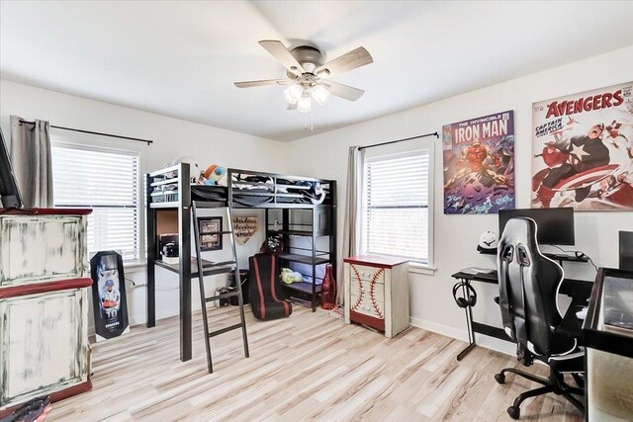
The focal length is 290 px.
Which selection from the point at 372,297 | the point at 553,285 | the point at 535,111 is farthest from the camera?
the point at 372,297

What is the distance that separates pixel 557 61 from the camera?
2412 millimetres

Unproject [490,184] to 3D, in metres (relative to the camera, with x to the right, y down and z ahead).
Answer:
(1.75, -0.27, 2.90)

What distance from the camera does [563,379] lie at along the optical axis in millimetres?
2166

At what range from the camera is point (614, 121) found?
2273 millimetres

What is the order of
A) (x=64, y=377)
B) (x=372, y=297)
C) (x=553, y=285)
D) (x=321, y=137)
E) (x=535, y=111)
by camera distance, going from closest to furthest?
1. (x=553, y=285)
2. (x=64, y=377)
3. (x=535, y=111)
4. (x=372, y=297)
5. (x=321, y=137)

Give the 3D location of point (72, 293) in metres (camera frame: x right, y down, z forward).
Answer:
(-1.84, 0.62, 2.18)

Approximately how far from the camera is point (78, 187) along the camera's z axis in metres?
3.17

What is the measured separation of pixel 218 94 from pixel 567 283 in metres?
3.63

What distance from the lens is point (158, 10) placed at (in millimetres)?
1781

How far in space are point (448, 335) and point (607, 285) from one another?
2.13 metres

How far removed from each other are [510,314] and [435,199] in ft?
5.18

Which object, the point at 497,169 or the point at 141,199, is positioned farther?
the point at 141,199

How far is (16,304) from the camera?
1976 mm

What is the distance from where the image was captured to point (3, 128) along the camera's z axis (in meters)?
2.71

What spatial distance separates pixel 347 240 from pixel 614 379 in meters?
3.41

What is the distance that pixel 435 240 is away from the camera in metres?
3.32

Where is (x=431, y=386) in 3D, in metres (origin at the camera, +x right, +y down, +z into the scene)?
(0.91, 1.39, 2.27)

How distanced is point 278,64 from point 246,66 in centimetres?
27

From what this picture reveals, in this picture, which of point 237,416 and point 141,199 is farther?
point 141,199

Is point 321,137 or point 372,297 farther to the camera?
point 321,137

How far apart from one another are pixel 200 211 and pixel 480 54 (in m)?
3.67

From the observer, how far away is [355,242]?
4.02 metres
